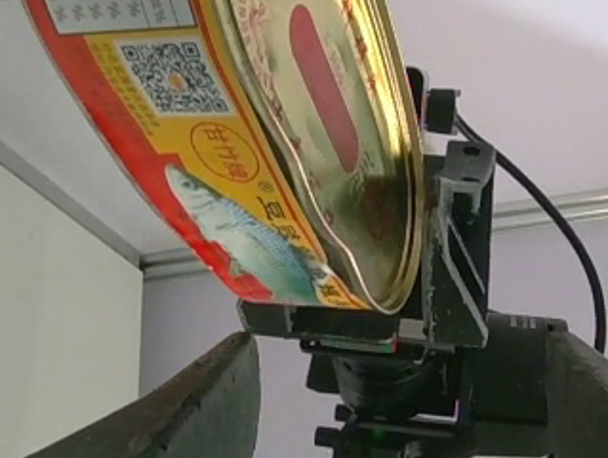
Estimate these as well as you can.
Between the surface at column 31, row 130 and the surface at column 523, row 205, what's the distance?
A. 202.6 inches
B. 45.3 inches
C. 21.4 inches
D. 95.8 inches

C

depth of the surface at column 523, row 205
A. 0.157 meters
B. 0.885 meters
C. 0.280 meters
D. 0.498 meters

B

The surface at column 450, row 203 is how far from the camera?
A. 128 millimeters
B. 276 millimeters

B

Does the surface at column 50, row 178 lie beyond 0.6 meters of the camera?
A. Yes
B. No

A

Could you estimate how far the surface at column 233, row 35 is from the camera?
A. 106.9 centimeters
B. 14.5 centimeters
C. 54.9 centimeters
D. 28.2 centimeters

B

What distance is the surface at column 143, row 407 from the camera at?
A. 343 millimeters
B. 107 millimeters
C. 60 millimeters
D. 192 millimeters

B

